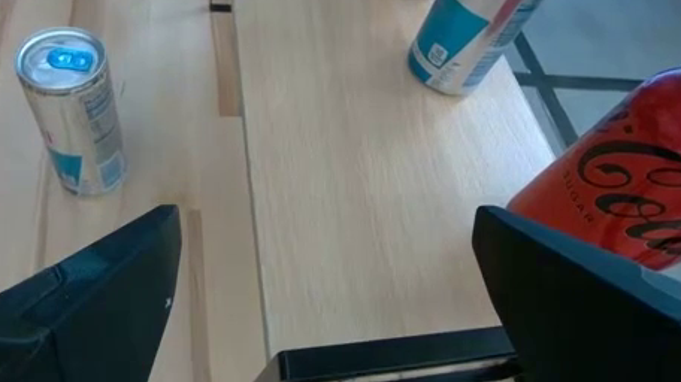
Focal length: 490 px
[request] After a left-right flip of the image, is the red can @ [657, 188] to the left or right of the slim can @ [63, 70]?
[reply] Left.
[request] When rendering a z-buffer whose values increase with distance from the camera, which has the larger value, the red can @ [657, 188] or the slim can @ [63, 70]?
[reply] The slim can.
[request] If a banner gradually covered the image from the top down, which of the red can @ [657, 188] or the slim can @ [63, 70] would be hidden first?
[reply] The slim can.
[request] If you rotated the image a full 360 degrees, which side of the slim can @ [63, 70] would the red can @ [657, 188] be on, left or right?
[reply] Right.
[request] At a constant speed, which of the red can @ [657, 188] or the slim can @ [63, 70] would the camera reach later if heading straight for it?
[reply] The slim can.
